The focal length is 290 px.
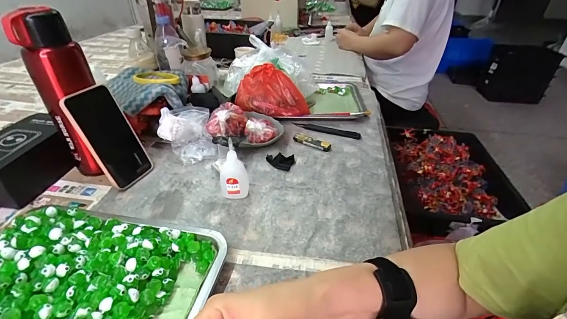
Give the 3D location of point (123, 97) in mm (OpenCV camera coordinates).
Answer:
(-320, -124, 588)

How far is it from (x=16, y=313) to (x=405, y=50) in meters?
1.06

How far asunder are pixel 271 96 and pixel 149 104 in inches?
9.72

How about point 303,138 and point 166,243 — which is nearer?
point 166,243

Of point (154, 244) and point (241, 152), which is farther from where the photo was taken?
point (241, 152)

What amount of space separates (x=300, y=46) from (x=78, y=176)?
96.8 centimetres

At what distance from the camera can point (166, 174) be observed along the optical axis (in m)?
0.52

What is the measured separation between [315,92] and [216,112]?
293 millimetres

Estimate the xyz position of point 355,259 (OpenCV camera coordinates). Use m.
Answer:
(0.093, 0.129, 0.379)

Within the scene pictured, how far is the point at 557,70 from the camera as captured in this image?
7.062 ft

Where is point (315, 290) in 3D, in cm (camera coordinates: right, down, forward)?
(2.7, 10.9, 24.5)

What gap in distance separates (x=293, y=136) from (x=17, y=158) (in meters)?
0.47

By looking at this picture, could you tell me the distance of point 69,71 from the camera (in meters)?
0.44

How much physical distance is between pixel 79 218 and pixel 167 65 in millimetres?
470

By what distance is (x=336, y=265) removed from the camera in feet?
1.22

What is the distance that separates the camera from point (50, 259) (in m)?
0.34

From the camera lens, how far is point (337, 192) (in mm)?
479

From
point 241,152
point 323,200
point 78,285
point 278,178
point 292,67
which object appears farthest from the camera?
point 292,67

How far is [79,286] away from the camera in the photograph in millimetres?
317

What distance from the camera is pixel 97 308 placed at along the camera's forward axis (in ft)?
0.96

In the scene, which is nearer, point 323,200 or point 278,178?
point 323,200

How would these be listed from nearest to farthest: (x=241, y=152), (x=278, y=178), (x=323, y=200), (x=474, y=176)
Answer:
(x=323, y=200) → (x=278, y=178) → (x=241, y=152) → (x=474, y=176)

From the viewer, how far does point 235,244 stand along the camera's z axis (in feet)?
1.31
